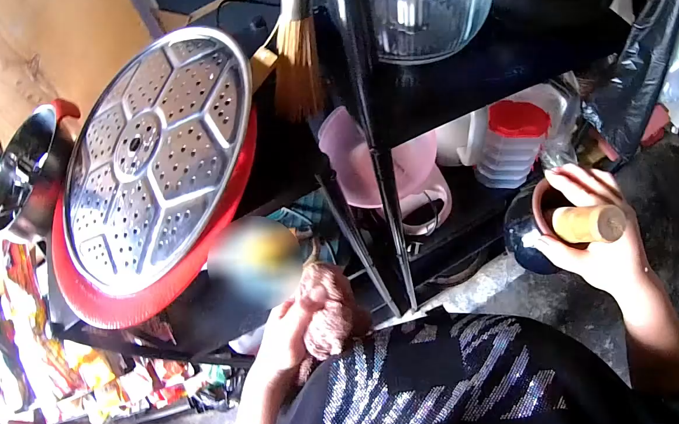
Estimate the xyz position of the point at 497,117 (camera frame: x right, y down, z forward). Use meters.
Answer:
(0.272, -0.169, 0.572)

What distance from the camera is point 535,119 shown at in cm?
55.6

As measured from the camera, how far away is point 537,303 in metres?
1.295

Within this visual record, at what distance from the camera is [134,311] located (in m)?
0.273

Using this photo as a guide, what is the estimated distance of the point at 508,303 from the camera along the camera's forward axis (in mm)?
1310

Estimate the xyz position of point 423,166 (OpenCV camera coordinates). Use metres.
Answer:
(0.141, -0.078, 0.594)

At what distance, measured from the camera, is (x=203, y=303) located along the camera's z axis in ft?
2.446

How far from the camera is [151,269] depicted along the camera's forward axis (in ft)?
0.966

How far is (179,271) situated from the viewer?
280 mm

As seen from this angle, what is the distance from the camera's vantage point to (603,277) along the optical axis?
0.886 feet

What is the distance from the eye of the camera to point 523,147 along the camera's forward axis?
0.606 m

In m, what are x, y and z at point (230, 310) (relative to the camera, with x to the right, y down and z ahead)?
(-0.238, 0.202, 0.718)
